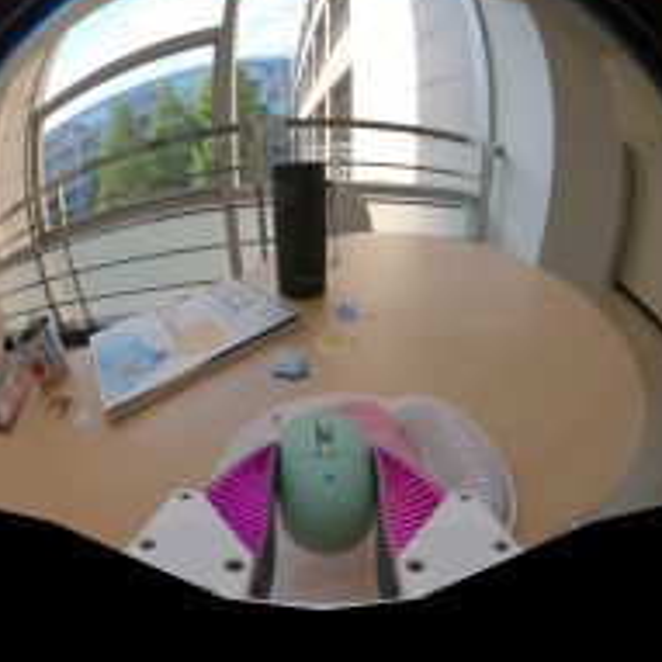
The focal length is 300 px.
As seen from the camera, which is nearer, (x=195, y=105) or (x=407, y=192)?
(x=195, y=105)

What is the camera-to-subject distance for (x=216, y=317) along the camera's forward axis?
0.428 m

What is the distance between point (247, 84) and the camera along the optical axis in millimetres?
1116

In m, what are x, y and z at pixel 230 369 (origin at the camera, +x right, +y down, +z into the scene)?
(-0.121, 0.046, 0.351)

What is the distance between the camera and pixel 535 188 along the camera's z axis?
119.3 centimetres

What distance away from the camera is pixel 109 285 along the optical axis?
59.84 inches

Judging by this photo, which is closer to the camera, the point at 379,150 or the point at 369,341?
the point at 369,341

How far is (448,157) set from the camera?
59.63 inches

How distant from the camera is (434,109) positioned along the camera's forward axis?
1.579m

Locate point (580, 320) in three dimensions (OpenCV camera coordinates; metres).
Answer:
(0.518, -0.024, 0.463)

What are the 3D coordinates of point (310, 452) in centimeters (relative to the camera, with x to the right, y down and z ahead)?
(-0.9, 5.1, 12.1)

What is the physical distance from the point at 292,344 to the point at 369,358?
0.329 feet

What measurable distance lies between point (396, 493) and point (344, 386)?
0.235 m

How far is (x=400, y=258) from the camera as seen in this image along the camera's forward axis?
662mm

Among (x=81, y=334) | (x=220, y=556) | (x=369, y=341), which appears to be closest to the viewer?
(x=220, y=556)

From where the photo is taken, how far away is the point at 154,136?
1137 mm

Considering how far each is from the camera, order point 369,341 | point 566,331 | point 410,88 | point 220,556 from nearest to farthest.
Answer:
1. point 220,556
2. point 369,341
3. point 566,331
4. point 410,88

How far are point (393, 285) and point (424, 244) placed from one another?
0.960 feet

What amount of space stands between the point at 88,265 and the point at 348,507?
2062 mm

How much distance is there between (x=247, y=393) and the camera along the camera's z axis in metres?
0.320

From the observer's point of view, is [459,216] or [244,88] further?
[459,216]

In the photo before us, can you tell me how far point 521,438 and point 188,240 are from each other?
5.613 feet

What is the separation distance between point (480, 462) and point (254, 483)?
209 millimetres
